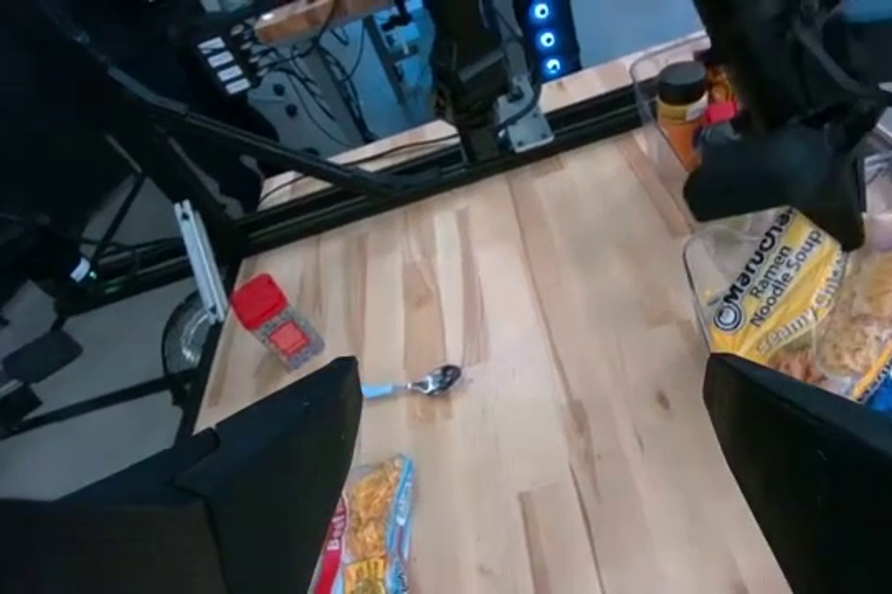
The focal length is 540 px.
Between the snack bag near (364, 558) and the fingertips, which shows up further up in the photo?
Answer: The fingertips are further up in the photo.
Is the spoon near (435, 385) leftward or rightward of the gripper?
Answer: Left, I think.
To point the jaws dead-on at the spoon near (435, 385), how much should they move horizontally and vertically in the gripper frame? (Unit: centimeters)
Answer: The alignment correction needed for the spoon near (435, 385) in the gripper's own frame is 6.5 centimeters to the left and 19.3 centimeters down.
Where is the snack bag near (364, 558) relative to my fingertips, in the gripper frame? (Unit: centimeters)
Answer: Shift 9.9 centimeters to the left, 23.8 centimeters down and 17.9 centimeters forward.
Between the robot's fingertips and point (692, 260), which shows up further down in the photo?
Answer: The robot's fingertips are further down in the photo.
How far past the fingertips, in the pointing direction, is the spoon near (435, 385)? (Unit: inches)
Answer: Looks like 13.1 inches.
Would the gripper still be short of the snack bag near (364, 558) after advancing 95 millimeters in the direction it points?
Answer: Yes
